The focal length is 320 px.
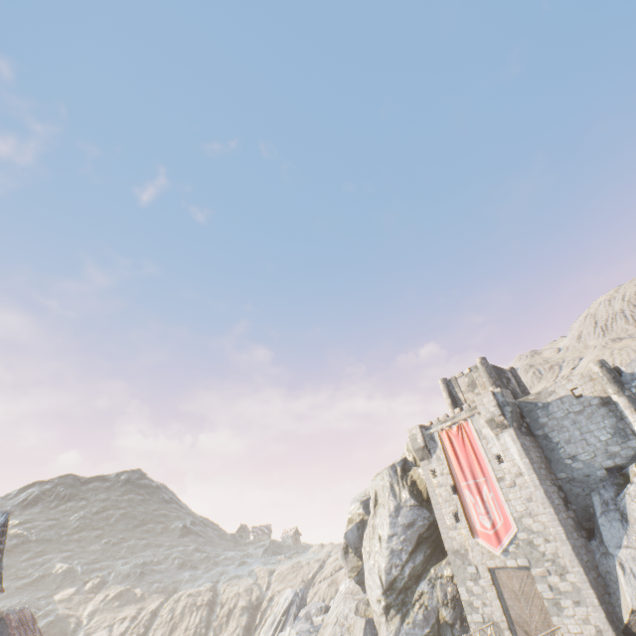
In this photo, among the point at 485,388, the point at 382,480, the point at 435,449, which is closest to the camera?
the point at 435,449

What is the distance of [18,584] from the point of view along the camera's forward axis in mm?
61219

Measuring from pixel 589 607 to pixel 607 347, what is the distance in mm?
55902

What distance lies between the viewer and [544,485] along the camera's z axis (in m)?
21.3

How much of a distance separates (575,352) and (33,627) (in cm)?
10067

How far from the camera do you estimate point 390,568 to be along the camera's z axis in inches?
1100

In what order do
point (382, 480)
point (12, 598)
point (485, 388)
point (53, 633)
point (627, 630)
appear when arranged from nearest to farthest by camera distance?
point (627, 630), point (485, 388), point (382, 480), point (53, 633), point (12, 598)

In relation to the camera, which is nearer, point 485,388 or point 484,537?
point 484,537

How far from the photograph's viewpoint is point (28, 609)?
27.1 meters

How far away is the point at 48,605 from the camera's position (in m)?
55.6

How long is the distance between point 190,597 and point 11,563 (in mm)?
44933

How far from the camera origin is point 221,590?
200 feet

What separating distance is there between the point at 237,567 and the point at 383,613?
6315 cm

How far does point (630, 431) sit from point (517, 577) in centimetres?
1205

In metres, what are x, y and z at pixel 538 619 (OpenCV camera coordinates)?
(13.58, 18.61, 19.62)

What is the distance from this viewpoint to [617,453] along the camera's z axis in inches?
813

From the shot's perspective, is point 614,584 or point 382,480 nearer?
point 614,584

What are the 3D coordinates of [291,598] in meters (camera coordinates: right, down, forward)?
(-3.44, 36.69, 41.56)

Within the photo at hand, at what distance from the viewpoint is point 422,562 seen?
1072 inches

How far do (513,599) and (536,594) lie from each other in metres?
1.66

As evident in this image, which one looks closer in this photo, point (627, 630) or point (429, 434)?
point (627, 630)

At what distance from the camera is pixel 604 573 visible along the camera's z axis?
18859 mm

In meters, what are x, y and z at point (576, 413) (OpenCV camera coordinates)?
(18.62, 6.90, 22.88)
